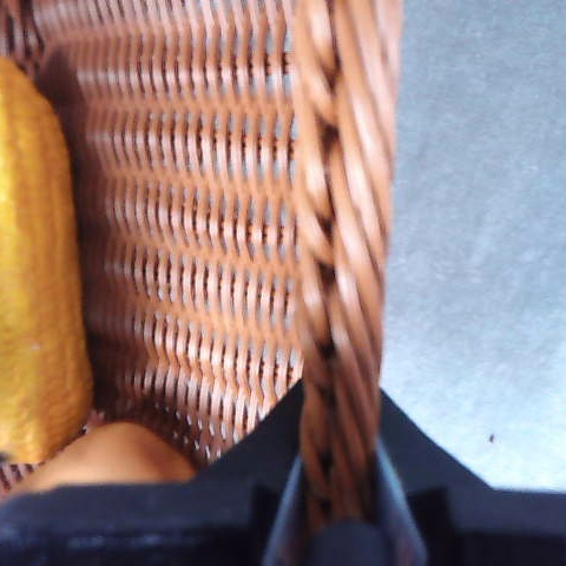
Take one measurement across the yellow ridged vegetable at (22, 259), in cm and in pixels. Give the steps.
Physical size ≈ 13.8 cm
Edge pixels: (22, 73), (24, 461)
Apparent size = √((24 - 22)² + (461 - 73)²) = 388 px
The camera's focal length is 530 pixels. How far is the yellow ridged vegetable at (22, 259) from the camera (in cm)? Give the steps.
Distance from the camera = focal length × physical size / apparent size = 530 × 13.8 / 388 = 18.9 cm
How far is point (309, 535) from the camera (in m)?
0.100
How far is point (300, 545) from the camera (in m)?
0.096
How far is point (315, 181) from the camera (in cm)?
8.9
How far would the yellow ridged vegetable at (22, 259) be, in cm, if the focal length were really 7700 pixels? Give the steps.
Distance from the camera = focal length × physical size / apparent size = 7700 × 13.8 / 388 = 273.9 cm
